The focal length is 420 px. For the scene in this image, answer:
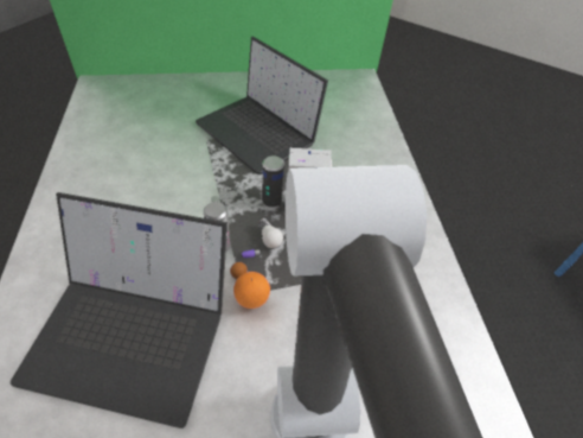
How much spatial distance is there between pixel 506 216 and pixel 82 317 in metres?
2.074

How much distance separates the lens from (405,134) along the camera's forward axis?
265.3 centimetres

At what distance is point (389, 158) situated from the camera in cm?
127.8

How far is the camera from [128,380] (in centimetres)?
77.6

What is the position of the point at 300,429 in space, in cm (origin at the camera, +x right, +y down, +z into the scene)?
(1.4, 32.1, 63.3)

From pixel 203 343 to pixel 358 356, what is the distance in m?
0.542

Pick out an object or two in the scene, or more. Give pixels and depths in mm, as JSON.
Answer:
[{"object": "laptop", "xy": [269, 109], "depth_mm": 1370}, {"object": "can", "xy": [273, 181], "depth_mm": 1039}, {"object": "bulb", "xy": [270, 234], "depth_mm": 992}]

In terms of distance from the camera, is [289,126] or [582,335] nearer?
[289,126]

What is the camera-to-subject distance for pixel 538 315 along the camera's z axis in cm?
185.8

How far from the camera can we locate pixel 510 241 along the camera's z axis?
6.978ft

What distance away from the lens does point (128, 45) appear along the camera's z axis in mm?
1437

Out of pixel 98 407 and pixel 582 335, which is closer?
pixel 98 407

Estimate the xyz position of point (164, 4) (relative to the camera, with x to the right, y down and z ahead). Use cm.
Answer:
(-40.5, -67.9, 135.7)

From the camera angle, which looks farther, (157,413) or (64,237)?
(64,237)

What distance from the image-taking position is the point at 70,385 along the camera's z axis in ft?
2.497

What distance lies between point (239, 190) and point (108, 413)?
0.627m

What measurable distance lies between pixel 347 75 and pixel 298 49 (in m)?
0.203

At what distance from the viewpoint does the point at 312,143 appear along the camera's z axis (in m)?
1.284
